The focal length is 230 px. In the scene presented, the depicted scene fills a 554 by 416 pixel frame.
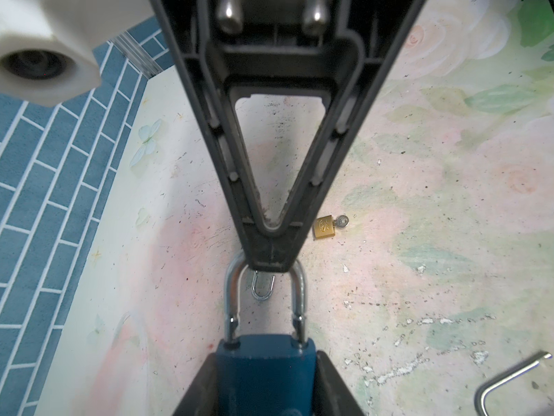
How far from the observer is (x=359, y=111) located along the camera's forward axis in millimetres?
66

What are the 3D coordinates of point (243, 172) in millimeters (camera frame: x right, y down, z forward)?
(-11, -10, 74)

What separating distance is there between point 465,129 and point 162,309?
1.338 ft

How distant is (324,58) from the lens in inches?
2.62

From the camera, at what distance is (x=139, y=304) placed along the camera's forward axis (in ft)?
1.126

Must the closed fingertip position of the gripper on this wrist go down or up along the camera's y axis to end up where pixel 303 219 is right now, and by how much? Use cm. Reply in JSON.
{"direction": "up", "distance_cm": 5.4}

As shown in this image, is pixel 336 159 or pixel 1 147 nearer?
pixel 336 159

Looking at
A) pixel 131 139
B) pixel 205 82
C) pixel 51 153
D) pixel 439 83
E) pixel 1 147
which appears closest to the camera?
pixel 205 82

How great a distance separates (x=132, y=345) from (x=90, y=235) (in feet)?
1.002

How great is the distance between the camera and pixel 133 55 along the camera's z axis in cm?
63.1

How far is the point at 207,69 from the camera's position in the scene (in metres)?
0.062

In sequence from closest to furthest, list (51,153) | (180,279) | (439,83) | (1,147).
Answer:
(439,83), (180,279), (1,147), (51,153)

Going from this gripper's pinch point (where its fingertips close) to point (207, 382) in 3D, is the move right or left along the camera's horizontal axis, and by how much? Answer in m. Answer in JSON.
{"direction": "left", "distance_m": 0.017}

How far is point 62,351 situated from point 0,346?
0.090 meters

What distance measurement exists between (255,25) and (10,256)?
0.580 metres

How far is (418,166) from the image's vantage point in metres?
0.241

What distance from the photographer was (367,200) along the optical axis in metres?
0.249

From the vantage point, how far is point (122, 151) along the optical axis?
588 millimetres

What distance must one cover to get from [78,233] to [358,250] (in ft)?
1.868

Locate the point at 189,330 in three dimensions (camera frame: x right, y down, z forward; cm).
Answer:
(-11.4, 14.8, 28.5)

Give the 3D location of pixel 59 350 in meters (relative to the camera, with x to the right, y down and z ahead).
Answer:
(-0.404, 0.245, 0.392)

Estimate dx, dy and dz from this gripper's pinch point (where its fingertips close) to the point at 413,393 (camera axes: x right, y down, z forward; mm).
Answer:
(110, 75, 84)

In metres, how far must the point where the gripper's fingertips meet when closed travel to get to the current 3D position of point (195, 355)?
0.230

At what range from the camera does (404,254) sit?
21.5cm

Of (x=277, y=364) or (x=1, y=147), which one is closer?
(x=277, y=364)

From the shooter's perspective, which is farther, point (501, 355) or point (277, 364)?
point (501, 355)

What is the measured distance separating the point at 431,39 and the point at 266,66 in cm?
31.5
